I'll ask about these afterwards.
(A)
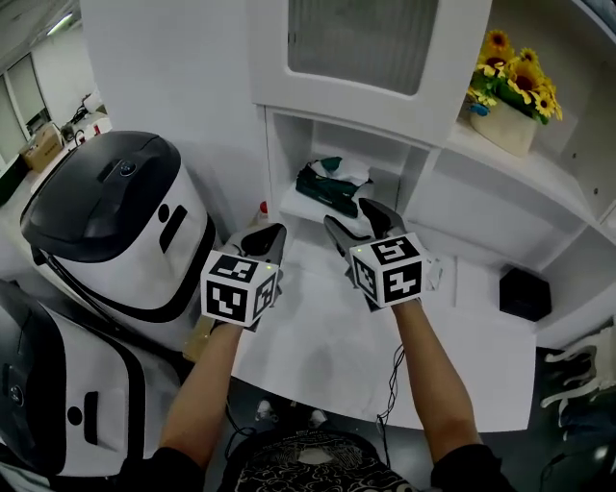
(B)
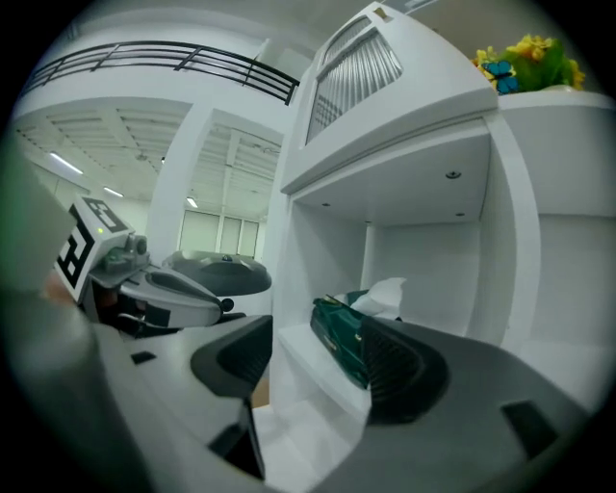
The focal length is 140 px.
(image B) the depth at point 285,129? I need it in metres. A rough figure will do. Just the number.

1.32

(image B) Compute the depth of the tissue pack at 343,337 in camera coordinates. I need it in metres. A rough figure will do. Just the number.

0.16

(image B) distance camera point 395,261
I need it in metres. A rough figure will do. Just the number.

0.31

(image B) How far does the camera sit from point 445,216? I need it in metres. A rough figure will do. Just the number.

0.19

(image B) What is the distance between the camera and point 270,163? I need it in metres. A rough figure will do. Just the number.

2.21

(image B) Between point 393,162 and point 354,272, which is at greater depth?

point 354,272

